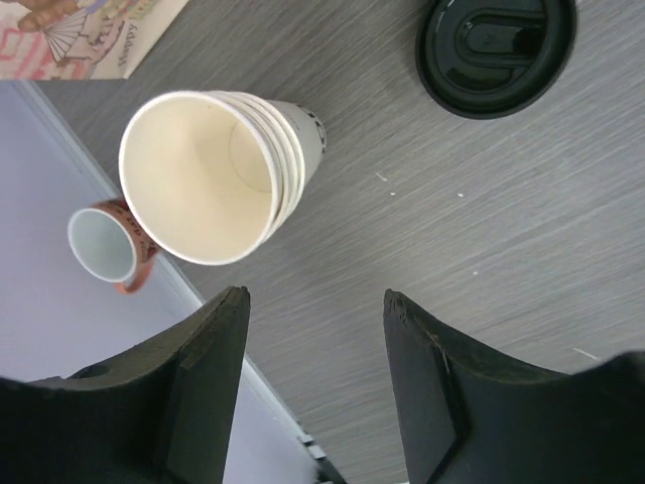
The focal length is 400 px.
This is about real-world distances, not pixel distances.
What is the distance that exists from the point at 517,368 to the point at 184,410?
65mm

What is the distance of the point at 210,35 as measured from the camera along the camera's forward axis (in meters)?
0.33

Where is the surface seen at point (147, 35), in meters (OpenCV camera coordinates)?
(-0.148, -0.175, 0.330)

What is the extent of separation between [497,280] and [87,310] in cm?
39.8

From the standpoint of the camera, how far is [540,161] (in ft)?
0.99

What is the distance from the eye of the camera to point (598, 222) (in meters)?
0.31

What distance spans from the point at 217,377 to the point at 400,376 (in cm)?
5.2

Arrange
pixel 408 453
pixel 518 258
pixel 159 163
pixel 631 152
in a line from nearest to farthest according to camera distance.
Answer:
pixel 408 453, pixel 159 163, pixel 631 152, pixel 518 258

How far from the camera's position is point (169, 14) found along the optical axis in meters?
0.32

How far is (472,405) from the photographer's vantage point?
0.06 m

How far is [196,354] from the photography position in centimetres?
8.7

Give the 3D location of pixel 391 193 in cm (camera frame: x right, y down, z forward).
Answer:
(5.9, -4.4, 34.2)

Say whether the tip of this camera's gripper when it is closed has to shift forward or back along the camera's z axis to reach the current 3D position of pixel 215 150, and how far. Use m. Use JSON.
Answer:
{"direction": "forward", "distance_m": 0.108}

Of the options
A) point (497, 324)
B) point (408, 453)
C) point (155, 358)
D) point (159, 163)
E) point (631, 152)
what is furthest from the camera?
point (497, 324)

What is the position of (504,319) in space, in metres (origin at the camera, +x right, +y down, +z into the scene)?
(0.166, 0.069, 0.360)

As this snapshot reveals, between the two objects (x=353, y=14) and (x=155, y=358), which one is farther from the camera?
(x=353, y=14)

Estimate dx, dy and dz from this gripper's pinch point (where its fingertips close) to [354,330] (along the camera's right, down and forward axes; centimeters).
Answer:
(3.5, 7.0, 25.9)

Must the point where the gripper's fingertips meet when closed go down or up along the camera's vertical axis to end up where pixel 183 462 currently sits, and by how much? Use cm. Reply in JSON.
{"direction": "down", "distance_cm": 2.6}

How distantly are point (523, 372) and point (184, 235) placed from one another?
0.638 feet

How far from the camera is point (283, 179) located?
210mm

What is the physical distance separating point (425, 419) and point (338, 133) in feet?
0.91

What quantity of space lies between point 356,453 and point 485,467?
46.7cm

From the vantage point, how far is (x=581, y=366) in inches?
14.11

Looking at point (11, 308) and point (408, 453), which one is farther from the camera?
point (11, 308)

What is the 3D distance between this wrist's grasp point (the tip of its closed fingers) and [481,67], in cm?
17.5

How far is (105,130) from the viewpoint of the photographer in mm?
392

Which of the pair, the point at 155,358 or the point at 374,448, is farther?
the point at 374,448
